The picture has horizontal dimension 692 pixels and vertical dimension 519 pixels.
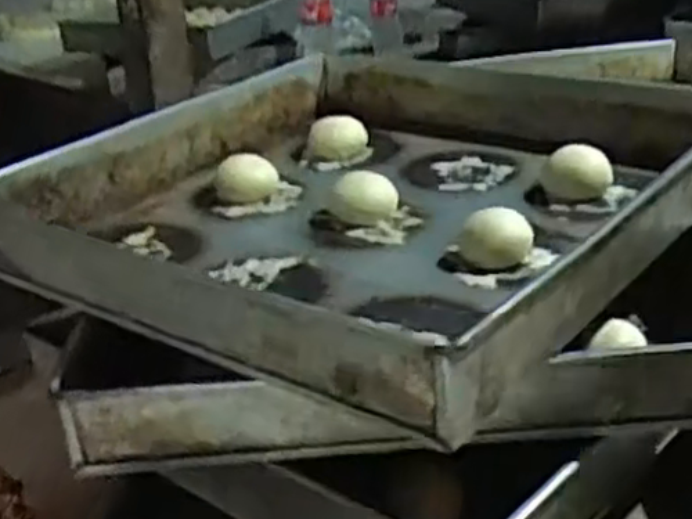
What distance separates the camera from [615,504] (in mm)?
689

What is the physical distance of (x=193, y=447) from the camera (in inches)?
20.76

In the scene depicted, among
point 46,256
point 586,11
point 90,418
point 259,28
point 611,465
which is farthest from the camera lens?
point 259,28

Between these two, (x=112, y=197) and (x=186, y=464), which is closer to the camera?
(x=186, y=464)

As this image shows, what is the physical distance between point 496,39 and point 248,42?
22.64 inches

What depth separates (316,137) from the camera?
83.3 cm

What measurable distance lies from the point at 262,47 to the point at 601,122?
1582 mm

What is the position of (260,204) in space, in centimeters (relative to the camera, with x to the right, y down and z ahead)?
(-6.7, -4.3, 74.4)

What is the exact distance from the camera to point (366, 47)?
2.31m

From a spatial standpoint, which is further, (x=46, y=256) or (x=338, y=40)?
(x=338, y=40)

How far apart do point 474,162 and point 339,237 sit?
0.17 meters

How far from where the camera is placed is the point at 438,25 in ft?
7.38

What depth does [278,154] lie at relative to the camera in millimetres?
846

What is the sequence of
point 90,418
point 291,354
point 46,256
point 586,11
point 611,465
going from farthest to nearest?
point 586,11, point 611,465, point 46,256, point 90,418, point 291,354

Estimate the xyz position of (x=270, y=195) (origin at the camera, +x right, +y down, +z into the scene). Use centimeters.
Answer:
(-6.0, -5.0, 75.2)

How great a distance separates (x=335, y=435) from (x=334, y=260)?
0.15 meters

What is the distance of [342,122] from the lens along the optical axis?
0.83m

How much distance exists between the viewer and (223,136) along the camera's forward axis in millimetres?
833

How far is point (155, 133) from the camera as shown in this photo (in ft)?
2.52

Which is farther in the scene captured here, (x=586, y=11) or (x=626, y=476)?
(x=586, y=11)

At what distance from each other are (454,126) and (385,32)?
151.7 centimetres

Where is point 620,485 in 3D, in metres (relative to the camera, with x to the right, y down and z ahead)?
(0.195, 0.160, 0.684)
